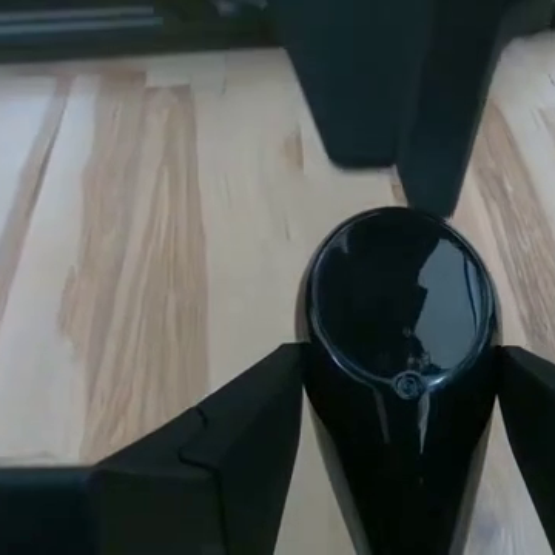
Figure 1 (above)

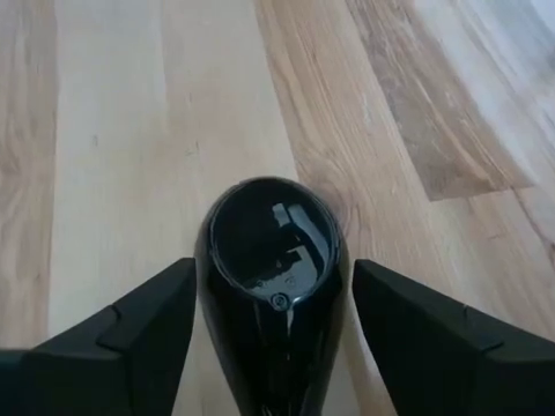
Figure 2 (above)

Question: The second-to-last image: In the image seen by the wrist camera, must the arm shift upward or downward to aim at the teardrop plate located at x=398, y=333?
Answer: up

